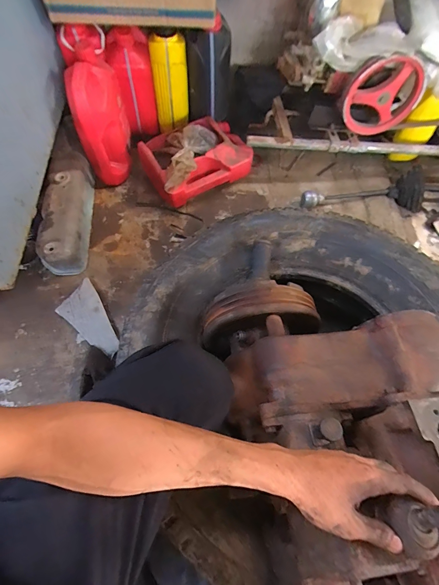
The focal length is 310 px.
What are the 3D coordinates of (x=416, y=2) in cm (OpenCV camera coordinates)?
(43.0, -63.4, 68.1)

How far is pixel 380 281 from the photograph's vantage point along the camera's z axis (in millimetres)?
616

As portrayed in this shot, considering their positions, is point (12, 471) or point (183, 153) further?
point (183, 153)

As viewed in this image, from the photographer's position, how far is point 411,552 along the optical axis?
0.978 feet

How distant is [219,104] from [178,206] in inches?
13.93

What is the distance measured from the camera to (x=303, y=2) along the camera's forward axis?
0.81 m

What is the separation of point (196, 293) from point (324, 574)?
0.45 meters

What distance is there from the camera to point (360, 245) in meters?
0.64

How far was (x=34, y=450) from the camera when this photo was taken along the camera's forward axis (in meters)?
0.27

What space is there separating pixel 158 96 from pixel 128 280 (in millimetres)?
540

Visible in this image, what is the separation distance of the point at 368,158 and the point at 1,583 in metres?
1.18

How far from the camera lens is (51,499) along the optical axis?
33.4 centimetres

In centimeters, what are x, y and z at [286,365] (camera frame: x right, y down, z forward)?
(9.9, 10.8, 45.9)

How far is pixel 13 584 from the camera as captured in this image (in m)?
0.30

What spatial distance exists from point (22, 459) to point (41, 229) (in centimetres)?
64.1

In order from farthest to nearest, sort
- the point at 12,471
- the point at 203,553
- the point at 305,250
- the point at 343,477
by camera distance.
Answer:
the point at 305,250 > the point at 203,553 > the point at 343,477 > the point at 12,471

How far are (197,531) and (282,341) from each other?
0.30m

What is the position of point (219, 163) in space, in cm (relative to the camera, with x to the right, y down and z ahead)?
(0.1, -35.1, 84.6)

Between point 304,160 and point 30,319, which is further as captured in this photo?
point 304,160

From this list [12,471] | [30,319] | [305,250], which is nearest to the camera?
[12,471]

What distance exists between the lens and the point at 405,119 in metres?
0.85

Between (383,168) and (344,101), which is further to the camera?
(383,168)

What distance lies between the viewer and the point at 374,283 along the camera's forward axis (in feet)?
2.04
